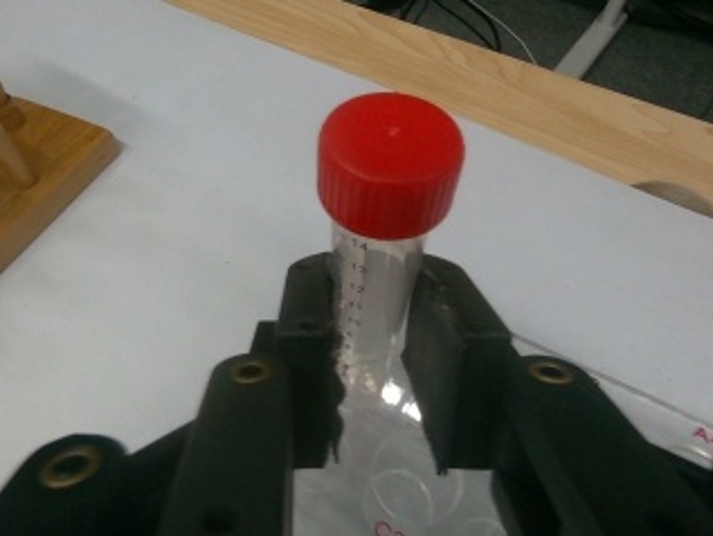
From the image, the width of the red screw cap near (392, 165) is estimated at 1.7 centimetres.
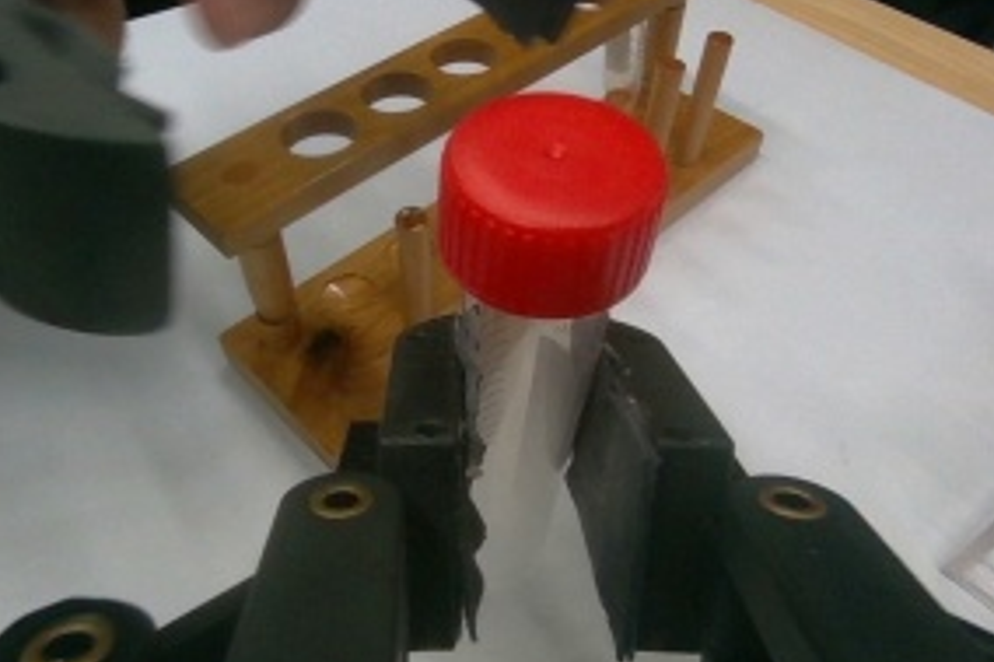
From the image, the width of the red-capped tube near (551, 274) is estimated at 1.7 centimetres.
